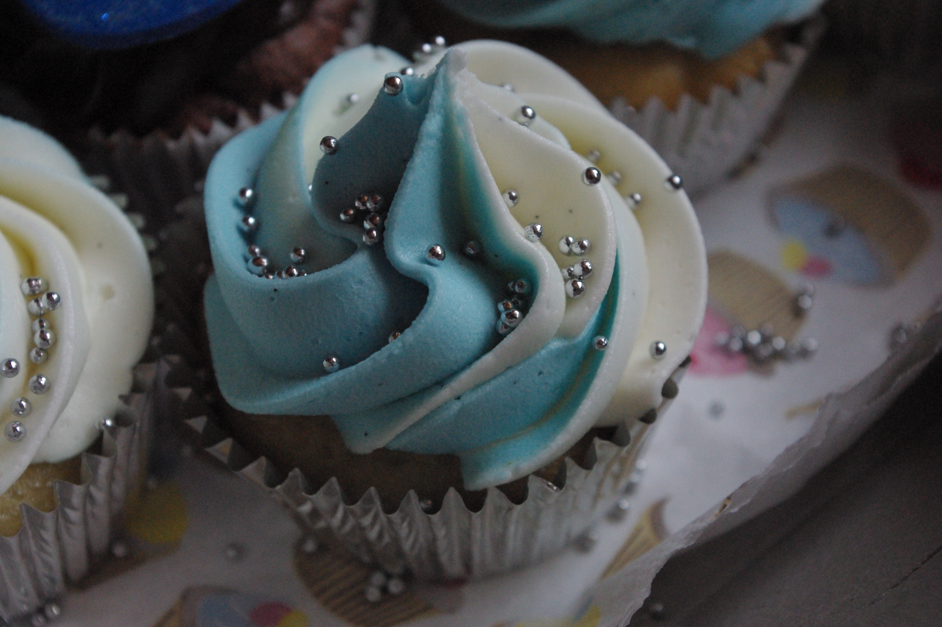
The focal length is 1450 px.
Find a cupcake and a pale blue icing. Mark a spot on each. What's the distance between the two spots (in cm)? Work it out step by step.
Cupcake: at (448, 304), depth ≈ 18.6 cm
Pale blue icing: at (381, 288), depth ≈ 19.0 cm
Gap across the image ≈ 0.9 cm
Depth gap = 19.0 − 18.6 = 0.4 cm
Straight-line distance = √(gap across the image² + depth gap²) = √(0.9² + 0.4²) = 1.0 cm
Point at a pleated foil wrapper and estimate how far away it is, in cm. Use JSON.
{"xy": [454, 522], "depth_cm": 20.4}
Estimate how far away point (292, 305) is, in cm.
19.1
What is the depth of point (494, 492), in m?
0.20
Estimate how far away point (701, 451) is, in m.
0.24
